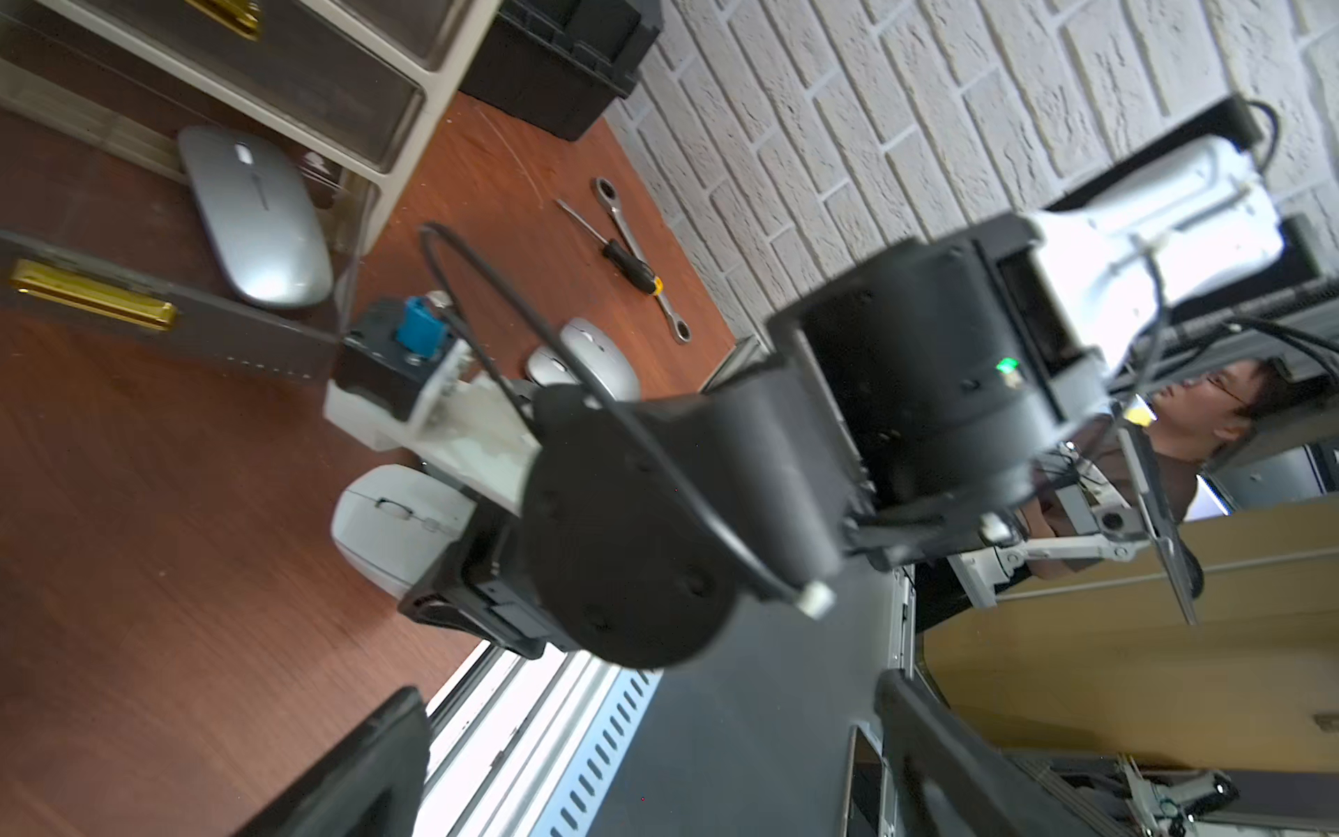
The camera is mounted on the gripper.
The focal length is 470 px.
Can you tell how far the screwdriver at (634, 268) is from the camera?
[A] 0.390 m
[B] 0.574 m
[B]
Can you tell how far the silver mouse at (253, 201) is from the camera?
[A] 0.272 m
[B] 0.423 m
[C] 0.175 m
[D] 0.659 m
[A]
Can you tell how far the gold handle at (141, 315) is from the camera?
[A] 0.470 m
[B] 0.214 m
[B]
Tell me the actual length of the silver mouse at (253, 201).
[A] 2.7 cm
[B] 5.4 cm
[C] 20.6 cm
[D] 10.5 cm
[D]
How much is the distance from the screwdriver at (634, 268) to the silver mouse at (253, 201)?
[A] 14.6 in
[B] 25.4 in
[A]
